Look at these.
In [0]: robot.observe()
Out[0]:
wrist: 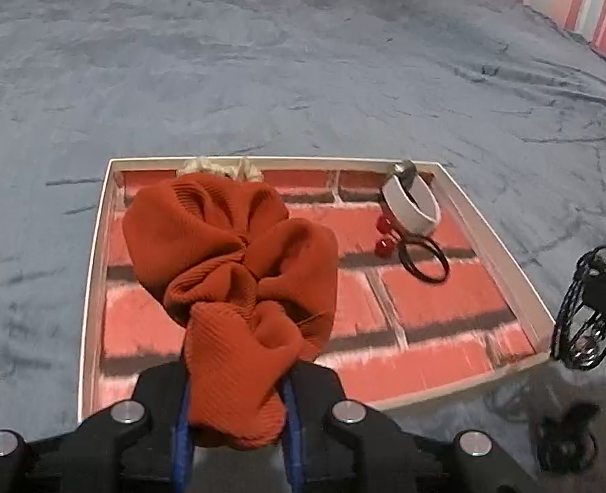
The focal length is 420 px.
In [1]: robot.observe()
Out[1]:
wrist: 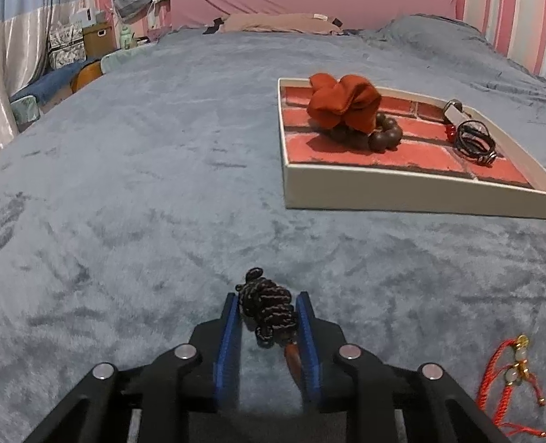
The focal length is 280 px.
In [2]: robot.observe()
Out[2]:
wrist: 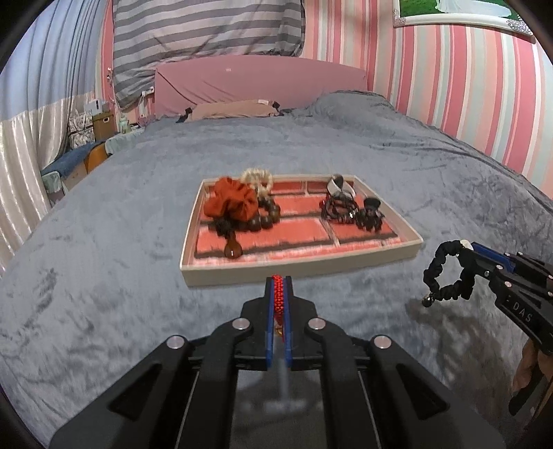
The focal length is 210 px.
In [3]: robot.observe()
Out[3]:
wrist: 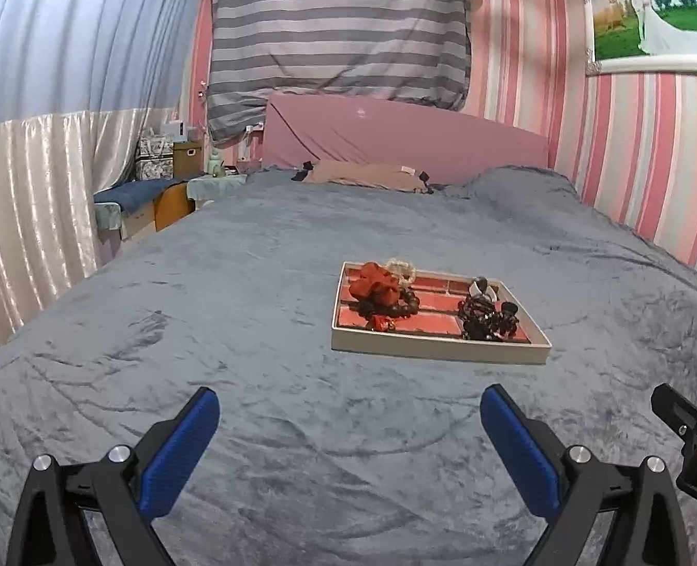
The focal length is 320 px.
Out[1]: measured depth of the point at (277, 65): 21 inches.
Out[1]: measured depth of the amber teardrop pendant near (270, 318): 4 inches.
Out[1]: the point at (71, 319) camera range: 5 inches.
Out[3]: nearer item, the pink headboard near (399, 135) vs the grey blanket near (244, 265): The grey blanket.
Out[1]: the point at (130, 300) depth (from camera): 5 inches.
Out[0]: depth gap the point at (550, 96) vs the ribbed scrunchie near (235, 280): 22 inches.
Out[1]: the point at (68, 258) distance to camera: 6 inches.
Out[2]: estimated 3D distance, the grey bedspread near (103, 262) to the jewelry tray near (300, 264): 11 inches.
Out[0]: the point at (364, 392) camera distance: 10 inches.
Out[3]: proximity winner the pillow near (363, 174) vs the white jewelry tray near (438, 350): The white jewelry tray.
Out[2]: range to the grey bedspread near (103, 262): 9 inches.
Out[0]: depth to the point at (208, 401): 3 inches.
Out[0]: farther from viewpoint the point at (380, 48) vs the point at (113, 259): The point at (380, 48).
